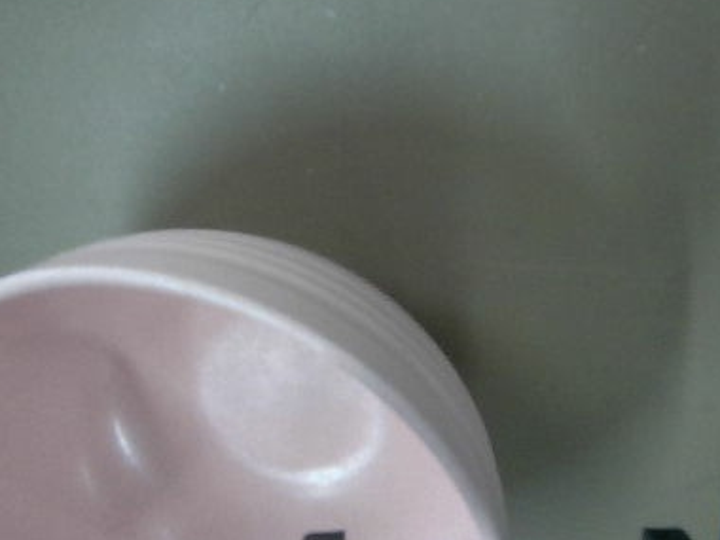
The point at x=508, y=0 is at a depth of 0.153 metres.
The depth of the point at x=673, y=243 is 0.165 metres.
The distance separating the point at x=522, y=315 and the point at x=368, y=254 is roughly 0.034 metres.
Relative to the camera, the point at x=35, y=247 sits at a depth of 0.208 metres.
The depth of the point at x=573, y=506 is 0.199 metres.
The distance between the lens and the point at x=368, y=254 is 0.184 metres.
